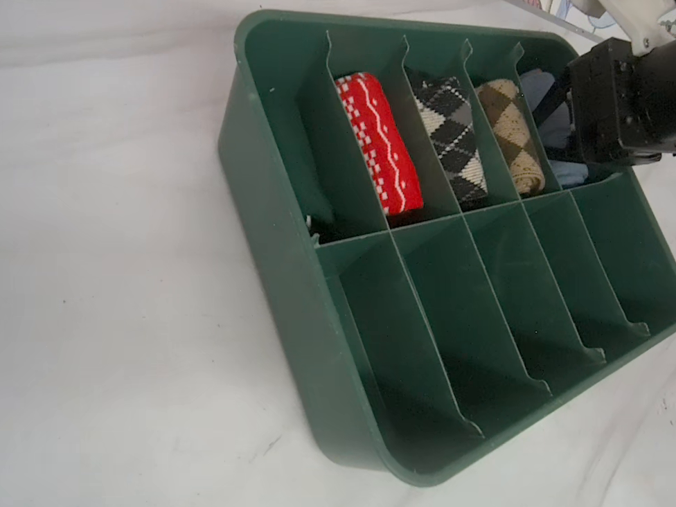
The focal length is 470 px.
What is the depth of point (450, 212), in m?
0.295
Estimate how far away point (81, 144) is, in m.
0.264
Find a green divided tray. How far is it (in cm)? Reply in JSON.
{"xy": [449, 316], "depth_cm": 30.9}
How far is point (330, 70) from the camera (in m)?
0.287
